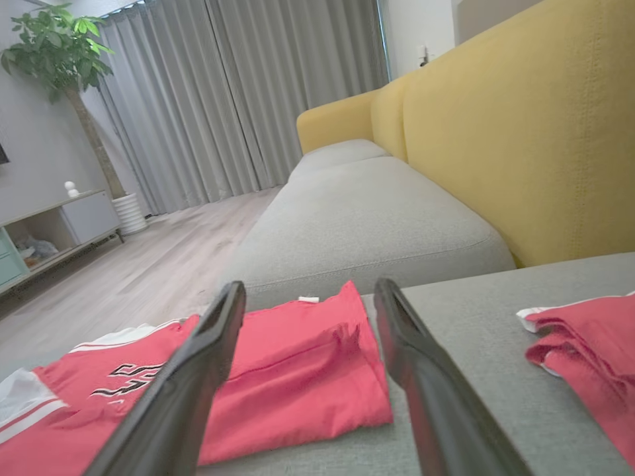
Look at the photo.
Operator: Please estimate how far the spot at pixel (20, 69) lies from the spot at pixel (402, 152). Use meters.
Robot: 3.12 meters
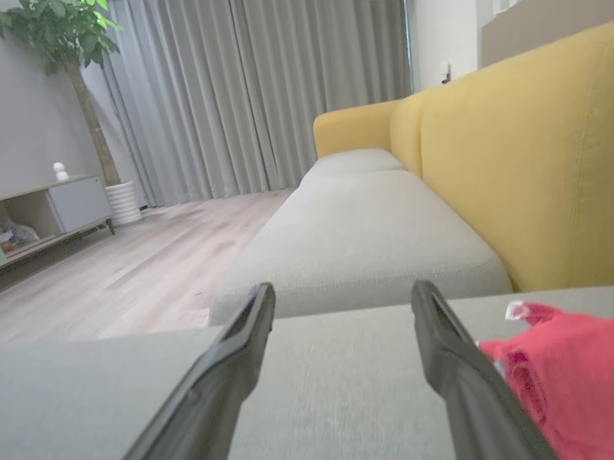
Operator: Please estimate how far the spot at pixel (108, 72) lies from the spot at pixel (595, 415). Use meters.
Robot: 4.45 meters
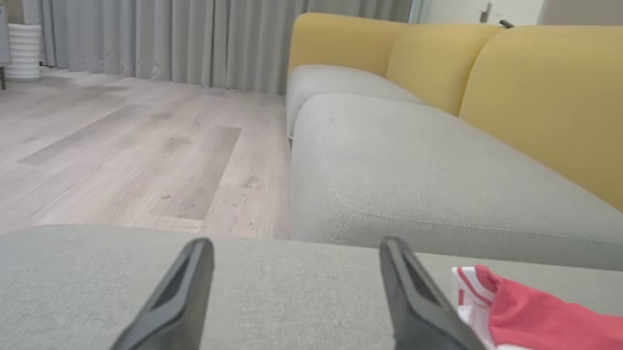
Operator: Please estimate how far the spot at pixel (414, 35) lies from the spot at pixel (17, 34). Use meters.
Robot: 2.44 meters
